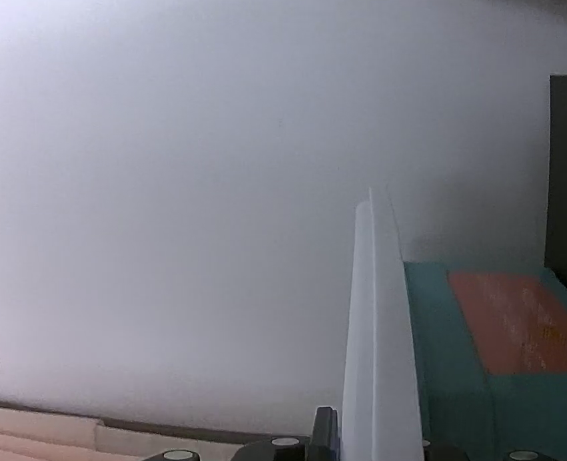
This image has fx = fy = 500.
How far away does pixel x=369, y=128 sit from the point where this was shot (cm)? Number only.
49
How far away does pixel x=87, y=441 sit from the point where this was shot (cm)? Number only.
63
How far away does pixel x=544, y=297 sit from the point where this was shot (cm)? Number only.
35
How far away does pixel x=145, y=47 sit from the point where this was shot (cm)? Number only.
49
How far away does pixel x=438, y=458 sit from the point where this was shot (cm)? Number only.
8
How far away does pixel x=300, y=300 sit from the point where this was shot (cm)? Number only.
56
